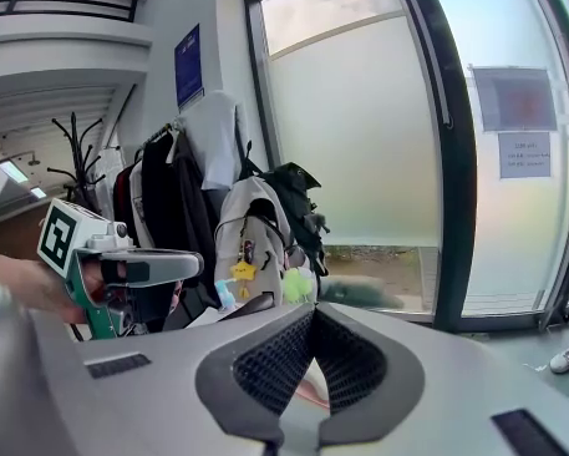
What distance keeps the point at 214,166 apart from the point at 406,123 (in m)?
0.872

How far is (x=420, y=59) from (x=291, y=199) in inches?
34.68

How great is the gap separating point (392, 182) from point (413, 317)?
2.920 ft

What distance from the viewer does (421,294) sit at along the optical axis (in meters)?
1.047

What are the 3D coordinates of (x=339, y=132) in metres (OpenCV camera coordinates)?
(0.280, -0.508, 0.895)

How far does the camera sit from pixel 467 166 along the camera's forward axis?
549 mm

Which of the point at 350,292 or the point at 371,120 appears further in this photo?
the point at 350,292

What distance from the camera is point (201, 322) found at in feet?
1.856

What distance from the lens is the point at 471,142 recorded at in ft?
1.673

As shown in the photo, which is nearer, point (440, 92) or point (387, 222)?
point (440, 92)

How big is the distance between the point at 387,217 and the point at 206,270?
0.918m

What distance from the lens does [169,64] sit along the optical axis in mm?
974

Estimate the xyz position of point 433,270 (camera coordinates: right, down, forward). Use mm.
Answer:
(887, 281, 910)

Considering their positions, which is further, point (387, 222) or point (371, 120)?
point (387, 222)

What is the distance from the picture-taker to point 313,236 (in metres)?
0.714

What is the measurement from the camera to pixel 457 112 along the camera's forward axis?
493mm

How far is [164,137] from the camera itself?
872 mm

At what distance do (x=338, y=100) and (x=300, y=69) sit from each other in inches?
12.53

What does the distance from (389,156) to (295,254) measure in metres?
0.667

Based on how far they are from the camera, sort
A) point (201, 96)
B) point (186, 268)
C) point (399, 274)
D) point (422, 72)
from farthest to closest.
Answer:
point (399, 274), point (201, 96), point (422, 72), point (186, 268)

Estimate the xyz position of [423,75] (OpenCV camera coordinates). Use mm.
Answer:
(605, -694, 545)

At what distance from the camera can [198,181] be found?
0.782 metres

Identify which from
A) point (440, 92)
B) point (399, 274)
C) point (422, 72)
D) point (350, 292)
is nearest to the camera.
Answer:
point (440, 92)
